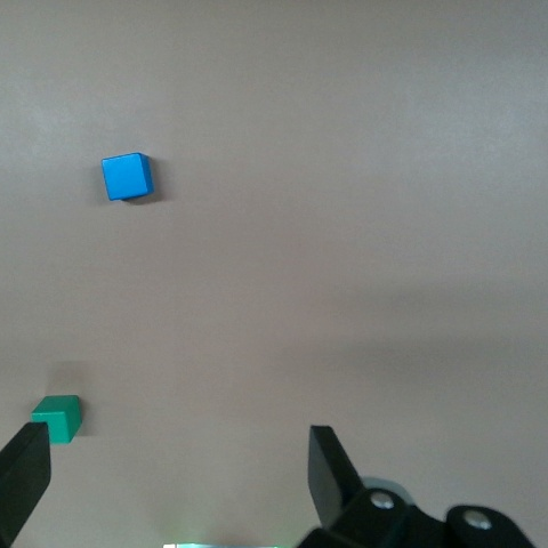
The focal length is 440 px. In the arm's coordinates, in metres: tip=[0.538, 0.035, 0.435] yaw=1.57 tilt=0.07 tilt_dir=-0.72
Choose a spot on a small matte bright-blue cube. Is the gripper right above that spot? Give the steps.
Small matte bright-blue cube: pixel (127, 174)
Going straight down, the gripper lands at: (216, 265)
Error right in the picture ≈ -0.104 m
Error up in the picture ≈ 0.119 m
Picture right, in the arm's axes = (cos(yaw), sin(yaw)) = (cos(1.57), sin(1.57)) = (0.001, 1.000)
Picture up, in the arm's axes = (-sin(yaw), cos(yaw)) = (-1.000, 0.001)
Move = error right × picture right + error up × picture up = -0.104 × (0.001, 1.000) + 0.119 × (-1.000, 0.001) = (-0.119, -0.104) m
New position = tip + move = (0.538, 0.035) + (-0.119, -0.104) = (0.419, -0.069) m
Length of the move = √((-0.119)² + (-0.104)²) = 0.158 m
Lined up (within 0.02 m)? 0.158 ≥ 0.02, so no
